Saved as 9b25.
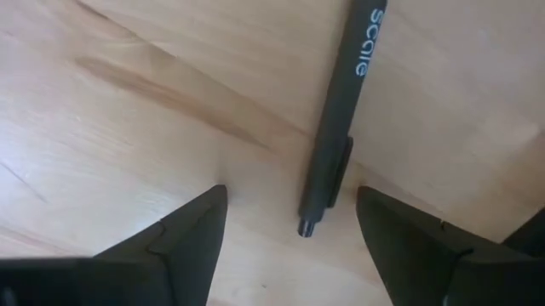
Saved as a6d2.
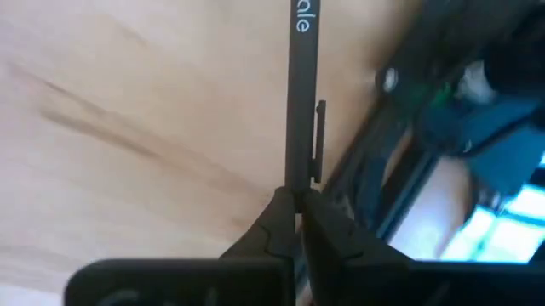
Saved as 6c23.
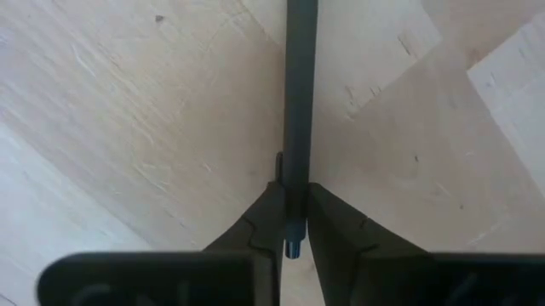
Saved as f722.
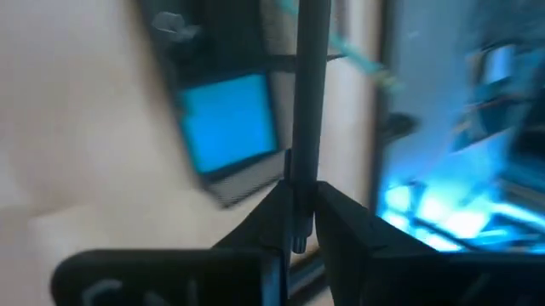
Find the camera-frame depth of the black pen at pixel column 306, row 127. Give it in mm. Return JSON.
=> {"answer_mm": 93}
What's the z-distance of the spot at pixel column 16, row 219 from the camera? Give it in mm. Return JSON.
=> {"answer_mm": 190}
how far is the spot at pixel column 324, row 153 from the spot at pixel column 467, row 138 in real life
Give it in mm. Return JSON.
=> {"answer_mm": 3044}
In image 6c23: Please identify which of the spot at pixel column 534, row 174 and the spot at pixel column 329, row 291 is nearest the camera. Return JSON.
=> {"answer": "spot at pixel column 329, row 291"}
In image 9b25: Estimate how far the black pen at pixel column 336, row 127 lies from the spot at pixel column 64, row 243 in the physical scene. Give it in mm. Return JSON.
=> {"answer_mm": 128}
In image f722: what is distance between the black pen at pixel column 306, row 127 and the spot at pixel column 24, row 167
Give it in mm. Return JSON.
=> {"answer_mm": 200}
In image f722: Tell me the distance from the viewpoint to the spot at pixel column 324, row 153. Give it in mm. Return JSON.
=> {"answer_mm": 355}
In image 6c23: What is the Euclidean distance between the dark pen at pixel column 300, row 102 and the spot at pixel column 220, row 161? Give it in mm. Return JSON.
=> {"answer_mm": 40}
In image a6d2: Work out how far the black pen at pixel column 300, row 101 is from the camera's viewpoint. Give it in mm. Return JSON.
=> {"answer_mm": 93}
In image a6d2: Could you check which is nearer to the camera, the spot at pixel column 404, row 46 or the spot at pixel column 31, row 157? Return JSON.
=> {"answer": "spot at pixel column 31, row 157"}
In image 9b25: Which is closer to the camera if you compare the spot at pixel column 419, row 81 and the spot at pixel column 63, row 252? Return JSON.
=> {"answer": "spot at pixel column 419, row 81"}
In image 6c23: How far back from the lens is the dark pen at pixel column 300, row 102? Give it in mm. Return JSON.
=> {"answer_mm": 95}
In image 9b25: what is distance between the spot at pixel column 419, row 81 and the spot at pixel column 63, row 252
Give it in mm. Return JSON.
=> {"answer_mm": 164}
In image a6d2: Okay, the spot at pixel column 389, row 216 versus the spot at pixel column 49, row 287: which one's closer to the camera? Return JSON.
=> {"answer": "spot at pixel column 49, row 287"}
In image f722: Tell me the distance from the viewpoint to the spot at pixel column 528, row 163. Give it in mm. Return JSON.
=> {"answer_mm": 3478}
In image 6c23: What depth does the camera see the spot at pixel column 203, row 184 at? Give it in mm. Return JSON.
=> {"answer_mm": 113}
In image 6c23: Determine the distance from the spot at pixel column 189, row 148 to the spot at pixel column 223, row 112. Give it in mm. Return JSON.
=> {"answer_mm": 20}
